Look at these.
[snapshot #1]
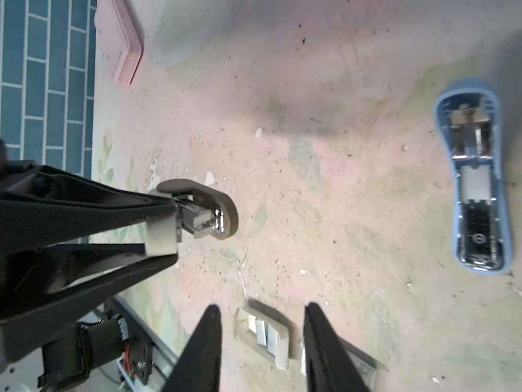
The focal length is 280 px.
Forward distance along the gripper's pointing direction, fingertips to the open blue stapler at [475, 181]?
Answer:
79 millimeters
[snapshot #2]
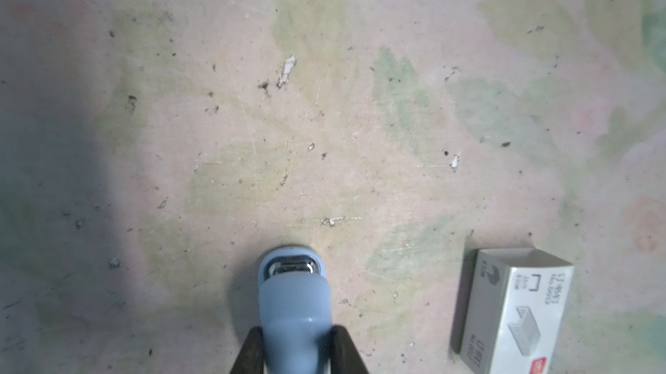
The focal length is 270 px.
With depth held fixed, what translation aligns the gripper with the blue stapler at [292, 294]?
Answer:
left by 0 millimeters, up by 18 millimeters
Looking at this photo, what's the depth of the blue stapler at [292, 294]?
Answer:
87 millimeters
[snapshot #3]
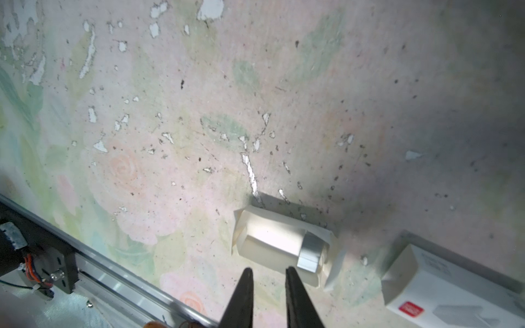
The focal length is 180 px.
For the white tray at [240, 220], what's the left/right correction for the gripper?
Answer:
left by 16 millimeters
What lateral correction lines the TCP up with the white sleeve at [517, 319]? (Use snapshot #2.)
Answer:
right by 95 millimeters
